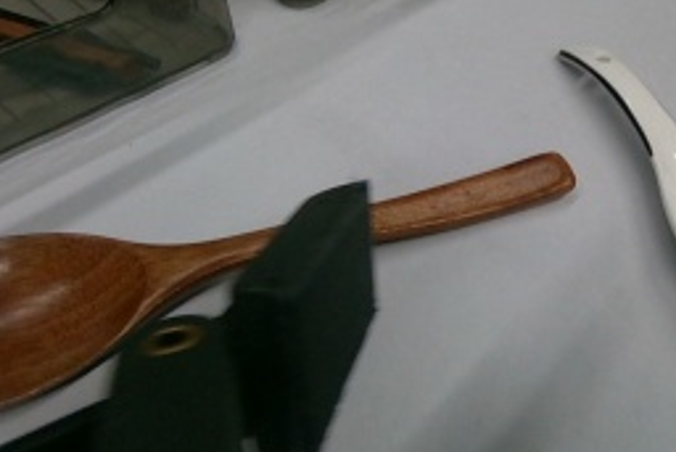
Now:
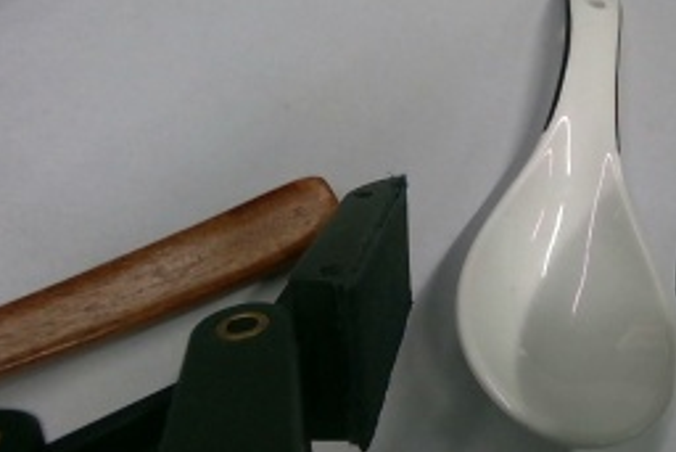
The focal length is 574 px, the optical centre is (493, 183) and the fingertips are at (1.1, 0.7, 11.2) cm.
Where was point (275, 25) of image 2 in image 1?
[511, 68]
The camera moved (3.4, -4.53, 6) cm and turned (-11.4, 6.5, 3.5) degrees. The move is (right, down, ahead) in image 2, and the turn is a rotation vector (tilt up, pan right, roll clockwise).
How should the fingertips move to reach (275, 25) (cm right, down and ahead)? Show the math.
In image 1: (511, 68)
Lens distortion: small
Corrected for the turn = (511, 68) rotated by (11.4, -6.5, -3.5) degrees = (433, -57)
Shift in x = 433 - 275 = 158 px
Pixels from centre = 433 - 493 = -60 px
Depth = (focal length * move right - pixels from centre * move ahead) / shift = (574 * 3.4 - (-60) * 6) / 158 = (1951.6 - (-360)) / 158 = 2311.6 / 158 = 14.6 cm
Right of the camera = (x - centre x) * depth / focal length = (275 - 493) * 14.6 / 574 = -5.5 cm
Down from the camera = (y - centre y) * depth / focal length = (25 - 183) * 14.6 / 574 = -4.0 cm
Offset = (right, down, depth) - fingertips = (-5.5, -4.0, 14.6) - (1.1, 0.7, 11.2) = (-6.6, -4.7, 3.4) cm
Is that point where the fingertips would close? no
